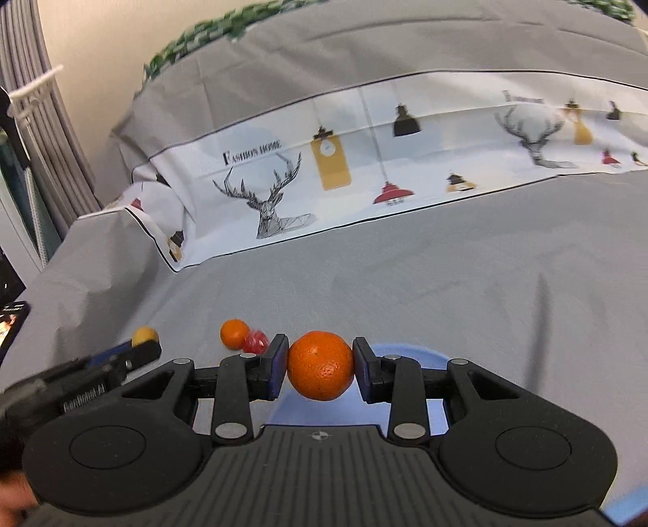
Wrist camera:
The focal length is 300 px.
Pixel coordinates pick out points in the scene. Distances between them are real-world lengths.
spatial distance the spot at pixel (530, 240) to the spot at pixel (102, 436) ... 48.4 centimeters
farther from camera (the spot at pixel (77, 207) vs the spot at pixel (530, 240)) ... The spot at pixel (77, 207)
sensor-to-spot at pixel (102, 436) distance ... 4.3 centimeters
measured distance the spot at pixel (366, 18) to the spot at pixel (298, 369) ... 65.5 centimeters
